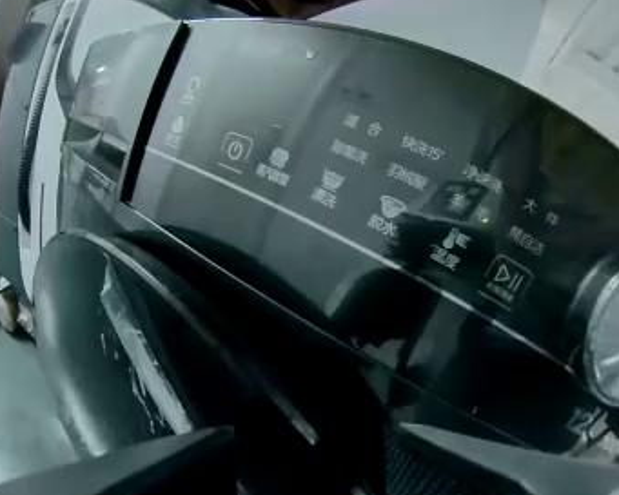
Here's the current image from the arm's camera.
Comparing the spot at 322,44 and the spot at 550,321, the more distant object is the spot at 322,44.
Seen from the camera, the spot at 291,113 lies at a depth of 12.3 cm.
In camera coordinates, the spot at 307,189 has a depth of 12.0 cm.
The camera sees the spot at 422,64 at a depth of 10.2 cm.
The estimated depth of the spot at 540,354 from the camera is 8.7 cm.
